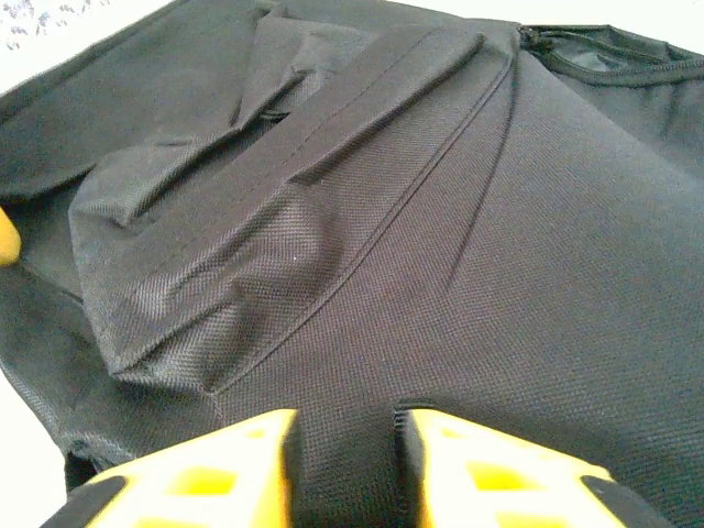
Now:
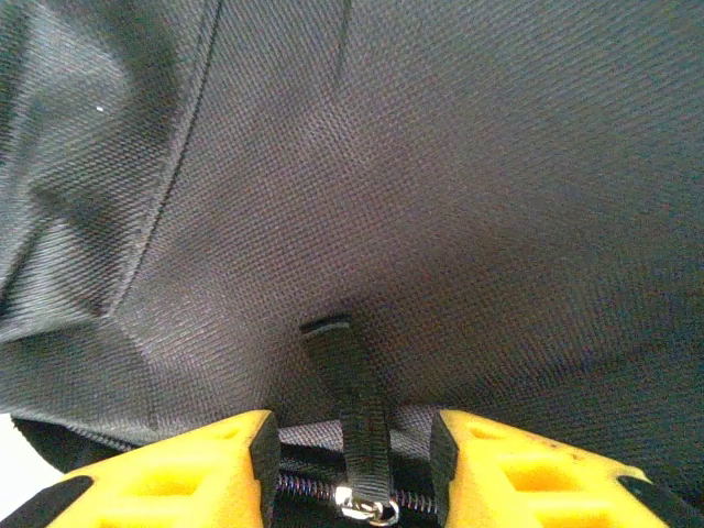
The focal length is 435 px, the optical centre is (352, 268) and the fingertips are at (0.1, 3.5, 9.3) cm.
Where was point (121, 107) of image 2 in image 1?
[305, 262]
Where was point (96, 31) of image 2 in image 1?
[313, 223]
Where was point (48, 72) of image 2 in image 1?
[279, 232]
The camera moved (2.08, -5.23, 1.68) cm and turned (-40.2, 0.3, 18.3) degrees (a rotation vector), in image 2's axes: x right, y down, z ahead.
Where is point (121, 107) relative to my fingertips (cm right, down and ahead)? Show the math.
In image 1: (305, 262)
Lens distortion: small
Corrected for the turn = (305, 262) rotated by (40.2, -0.3, -18.3) degrees = (228, -79)
Parallax in y = -79 - 107 = -186 px
Pixels from centre = -79 - 268 = -347 px
Depth = (focal length * move down - pixels from centre * move ahead) / parallax = (435 * (-5.23) - (-347) * 1.68) / (-186) = (-2275.05 - (-582.96)) / (-186) = -1692.09 / (-186) = 9.1 cm
Right of the camera = (x - centre x) * depth / focal length = (121 - 352) * 9.1 / 435 = -4.8 cm
Down from the camera = (y - centre y) * depth / focal length = (107 - 268) * 9.1 / 435 = -3.4 cm
From the fingertips = (right, down, depth) - fingertips = (-4.8, -3.4, 9.1) - (0.1, 3.5, 9.3) = (-4.9, -6.9, -0.2) cm
Between the fingers? no
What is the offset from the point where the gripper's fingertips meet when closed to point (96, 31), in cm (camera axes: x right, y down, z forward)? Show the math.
In image 1: (313, 223)
Lens distortion: small
Corrected for the turn = (313, 223) rotated by (40.2, -0.3, -18.3) degrees = (213, -150)
Parallax in y = -150 - 31 = -181 px
Pixels from centre = -150 - 268 = -418 px
Depth = (focal length * move down - pixels from centre * move ahead) / parallax = (435 * (-5.23) - (-418) * 1.68) / (-181) = (-2275.05 - (-702.24)) / (-181) = -1572.81 / (-181) = 8.7 cm
Right of the camera = (x - centre x) * depth / focal length = (96 - 352) * 8.7 / 435 = -5.1 cm
Down from the camera = (y - centre y) * depth / focal length = (31 - 268) * 8.7 / 435 = -4.7 cm
From the fingertips = (right, down, depth) - fingertips = (-5.1, -4.7, 8.7) - (0.1, 3.5, 9.3) = (-5.2, -8.2, -0.6) cm
Between the fingers? no
